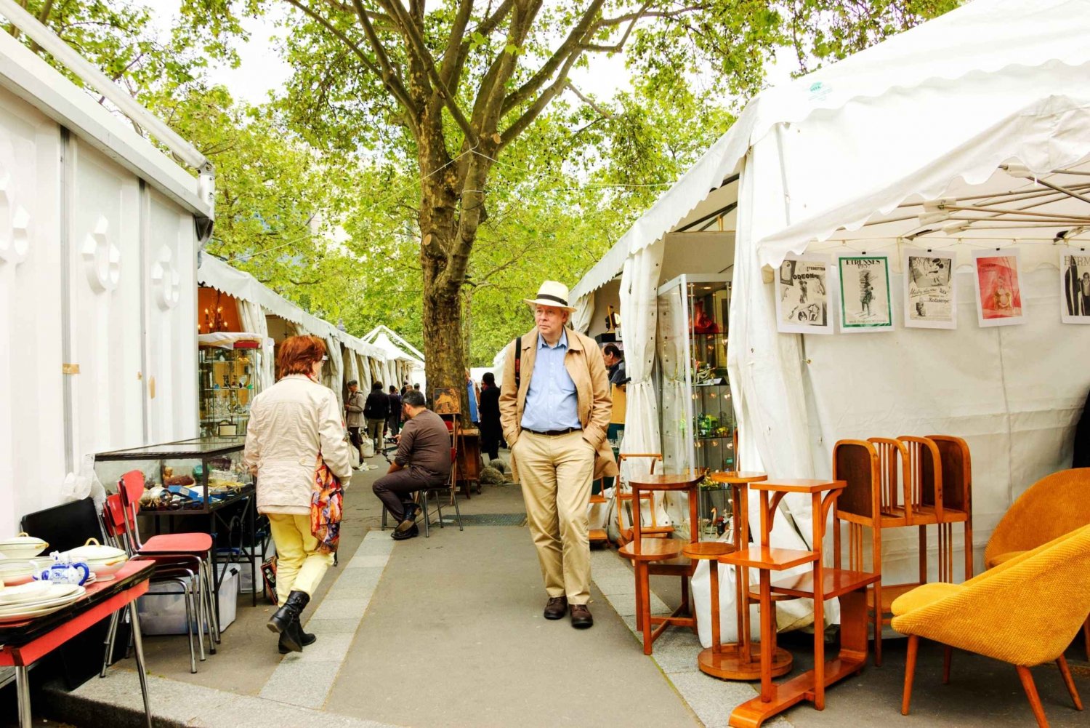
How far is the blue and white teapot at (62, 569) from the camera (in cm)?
310.7
